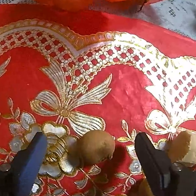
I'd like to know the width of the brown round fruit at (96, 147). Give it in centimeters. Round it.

3 cm

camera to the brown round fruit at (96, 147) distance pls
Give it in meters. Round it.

0.11 m

